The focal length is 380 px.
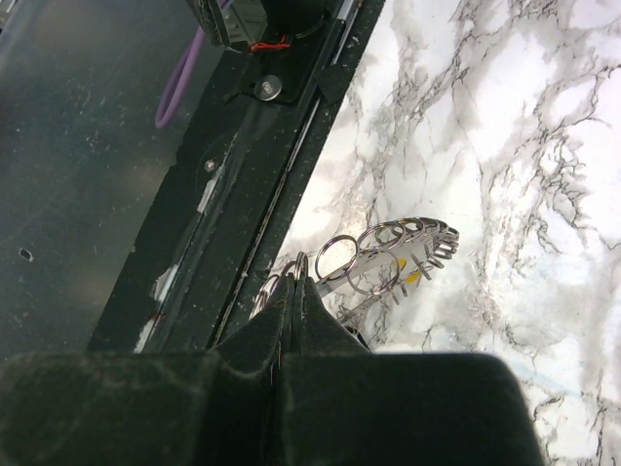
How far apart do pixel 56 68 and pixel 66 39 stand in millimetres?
45

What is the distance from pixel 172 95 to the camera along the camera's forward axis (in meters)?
0.437

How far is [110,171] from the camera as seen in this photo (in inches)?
17.09

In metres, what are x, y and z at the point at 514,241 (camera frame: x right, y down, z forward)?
(0.163, 0.007, 0.303)

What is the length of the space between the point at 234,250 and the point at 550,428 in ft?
0.956

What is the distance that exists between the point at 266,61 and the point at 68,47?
301mm

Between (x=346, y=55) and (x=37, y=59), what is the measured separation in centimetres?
43.0

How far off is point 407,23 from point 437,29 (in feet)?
0.102

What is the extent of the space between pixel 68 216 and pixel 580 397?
0.514m

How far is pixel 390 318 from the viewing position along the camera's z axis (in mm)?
314

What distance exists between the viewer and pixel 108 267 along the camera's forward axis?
401 millimetres

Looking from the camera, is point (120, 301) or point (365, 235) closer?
point (365, 235)

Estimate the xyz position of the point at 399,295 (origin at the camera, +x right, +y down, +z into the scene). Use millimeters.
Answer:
(74, 52, 317)

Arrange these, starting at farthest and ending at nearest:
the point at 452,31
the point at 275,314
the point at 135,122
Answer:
the point at 135,122
the point at 452,31
the point at 275,314

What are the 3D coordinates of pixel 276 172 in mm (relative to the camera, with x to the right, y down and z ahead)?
(-34, -60, 380)

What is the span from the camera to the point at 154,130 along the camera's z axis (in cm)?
43.2

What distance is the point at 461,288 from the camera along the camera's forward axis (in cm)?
30.5

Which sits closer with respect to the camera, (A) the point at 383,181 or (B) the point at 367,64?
(A) the point at 383,181

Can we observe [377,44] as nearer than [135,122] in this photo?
Yes

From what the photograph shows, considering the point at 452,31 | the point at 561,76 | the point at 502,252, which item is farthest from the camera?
the point at 452,31

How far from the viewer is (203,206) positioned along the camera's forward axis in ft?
1.272

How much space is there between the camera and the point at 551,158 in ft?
1.022

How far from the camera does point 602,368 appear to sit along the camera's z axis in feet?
0.873
